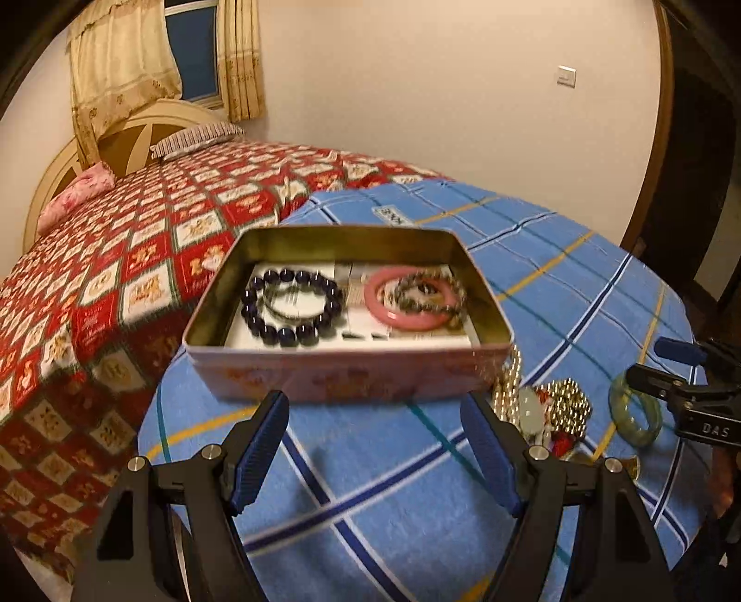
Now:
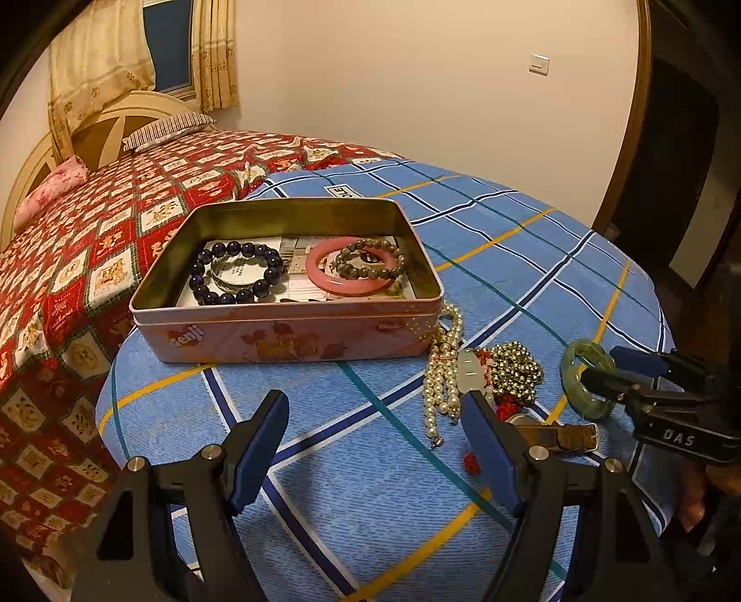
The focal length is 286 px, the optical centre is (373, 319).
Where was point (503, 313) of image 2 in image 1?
[555, 348]
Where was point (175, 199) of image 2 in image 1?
[212, 214]
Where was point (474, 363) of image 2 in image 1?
[534, 401]
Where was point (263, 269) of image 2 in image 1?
[320, 300]
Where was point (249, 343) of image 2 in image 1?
[318, 385]
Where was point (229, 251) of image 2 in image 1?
[282, 278]
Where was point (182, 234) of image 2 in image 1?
[230, 258]
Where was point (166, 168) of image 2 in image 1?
[197, 178]
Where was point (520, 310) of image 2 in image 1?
[570, 344]
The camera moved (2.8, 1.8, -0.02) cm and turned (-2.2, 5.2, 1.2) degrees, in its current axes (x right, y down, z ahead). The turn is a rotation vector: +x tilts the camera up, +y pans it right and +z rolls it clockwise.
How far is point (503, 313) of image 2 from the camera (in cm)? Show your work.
In image 1: (555, 348)
Lens distortion: too large to triangulate
Depth ~ 22.0 cm
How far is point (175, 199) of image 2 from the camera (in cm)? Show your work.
In image 1: (212, 214)
Lens distortion: too large to triangulate
Depth ~ 36.0 cm
